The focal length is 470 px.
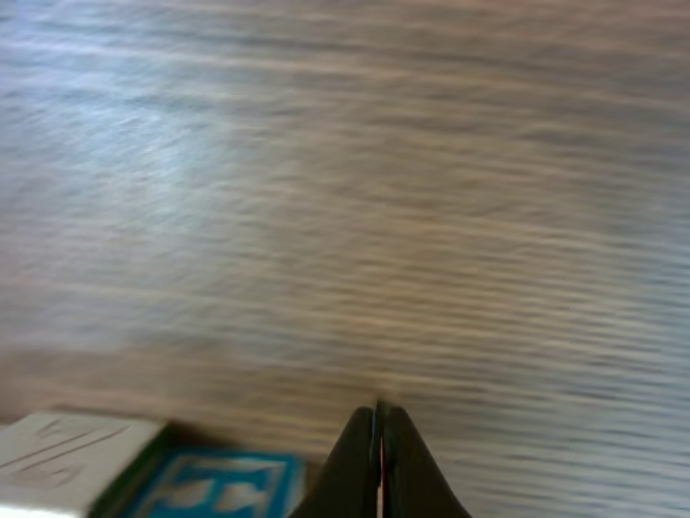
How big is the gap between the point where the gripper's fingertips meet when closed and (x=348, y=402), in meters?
0.009

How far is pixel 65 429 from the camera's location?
10.3cm

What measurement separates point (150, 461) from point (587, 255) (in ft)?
0.318

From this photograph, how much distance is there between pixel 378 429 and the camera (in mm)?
99

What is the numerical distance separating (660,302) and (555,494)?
0.048m

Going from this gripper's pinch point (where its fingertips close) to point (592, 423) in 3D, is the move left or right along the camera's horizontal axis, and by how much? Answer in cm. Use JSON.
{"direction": "right", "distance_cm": 4.5}

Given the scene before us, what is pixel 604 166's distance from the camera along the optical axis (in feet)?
0.277

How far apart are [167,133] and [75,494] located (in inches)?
2.62

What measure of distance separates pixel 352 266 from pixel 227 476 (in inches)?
1.92

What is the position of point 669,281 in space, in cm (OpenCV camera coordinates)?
(6.4, 0.4, 8.7)

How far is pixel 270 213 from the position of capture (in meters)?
0.094

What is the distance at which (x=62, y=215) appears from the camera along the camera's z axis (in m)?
0.100

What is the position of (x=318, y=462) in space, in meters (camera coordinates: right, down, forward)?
(-0.006, 0.045, 0.104)

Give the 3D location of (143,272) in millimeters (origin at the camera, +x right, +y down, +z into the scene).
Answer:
(-42, 3, 100)

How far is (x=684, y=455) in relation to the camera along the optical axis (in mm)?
94

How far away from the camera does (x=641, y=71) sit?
0.264 ft

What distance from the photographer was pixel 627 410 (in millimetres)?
93

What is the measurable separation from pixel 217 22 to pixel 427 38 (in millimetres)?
39

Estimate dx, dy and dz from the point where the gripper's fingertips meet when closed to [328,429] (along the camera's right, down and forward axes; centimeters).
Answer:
(-1.1, 0.3, 0.8)

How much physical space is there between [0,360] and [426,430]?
0.095 metres

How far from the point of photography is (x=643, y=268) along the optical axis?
8.7cm
